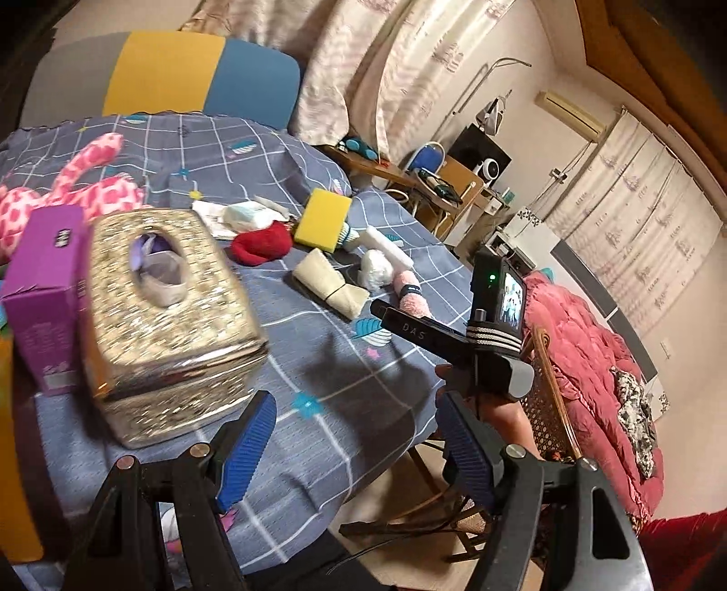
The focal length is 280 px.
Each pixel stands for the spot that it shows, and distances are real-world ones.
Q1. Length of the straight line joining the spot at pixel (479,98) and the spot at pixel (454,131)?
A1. 38.6 cm

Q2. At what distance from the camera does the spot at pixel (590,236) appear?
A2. 200.1 cm

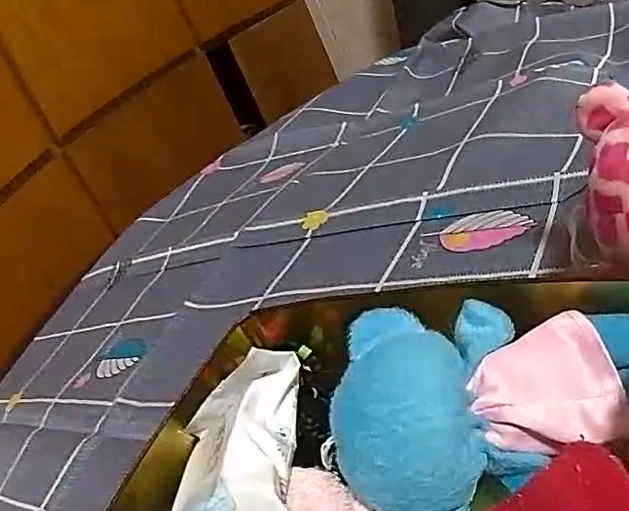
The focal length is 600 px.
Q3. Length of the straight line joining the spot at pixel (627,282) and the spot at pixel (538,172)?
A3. 21.9 cm

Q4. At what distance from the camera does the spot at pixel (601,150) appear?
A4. 24.3 cm

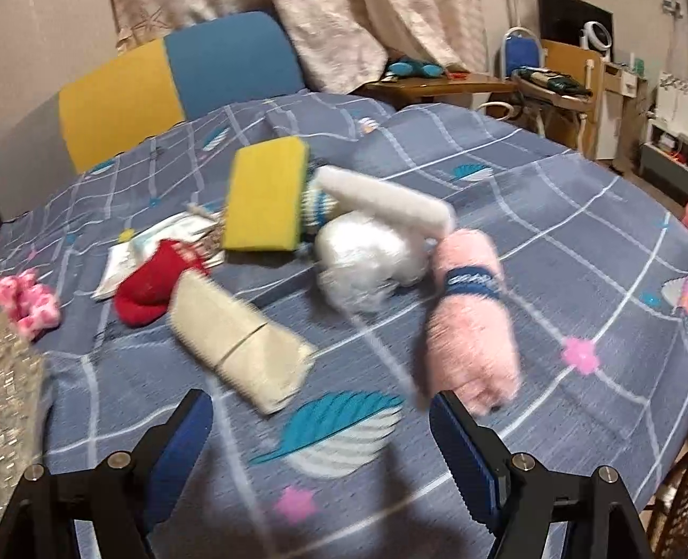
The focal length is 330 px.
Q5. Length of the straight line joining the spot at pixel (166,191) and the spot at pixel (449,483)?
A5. 60.9 cm

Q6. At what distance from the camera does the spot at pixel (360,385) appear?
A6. 17.8 cm

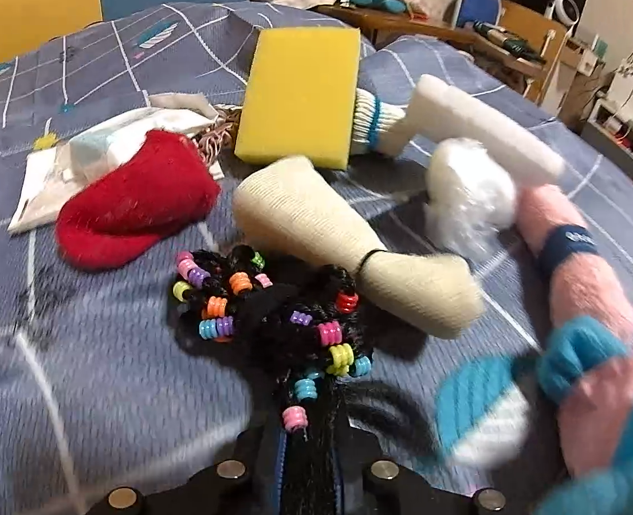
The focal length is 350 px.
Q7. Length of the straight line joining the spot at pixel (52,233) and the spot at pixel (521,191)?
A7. 28.5 cm

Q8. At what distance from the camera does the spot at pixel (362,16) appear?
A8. 71.8 cm

